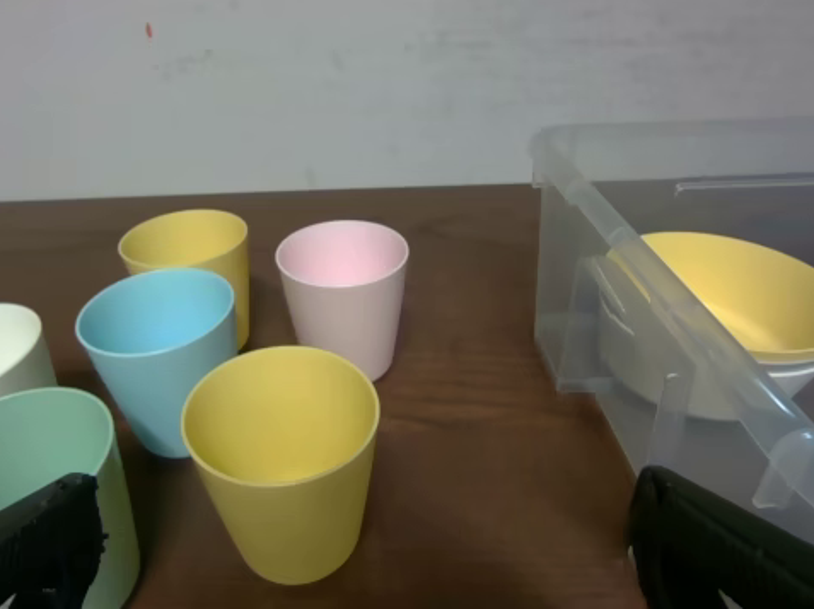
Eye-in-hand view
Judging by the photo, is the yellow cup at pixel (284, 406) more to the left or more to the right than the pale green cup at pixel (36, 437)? Right
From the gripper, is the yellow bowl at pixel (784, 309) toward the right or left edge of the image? Right
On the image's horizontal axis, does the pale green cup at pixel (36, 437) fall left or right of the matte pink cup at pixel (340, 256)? Left
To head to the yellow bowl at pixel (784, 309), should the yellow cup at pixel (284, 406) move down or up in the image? Up
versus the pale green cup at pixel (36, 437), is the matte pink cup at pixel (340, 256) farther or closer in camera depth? Farther
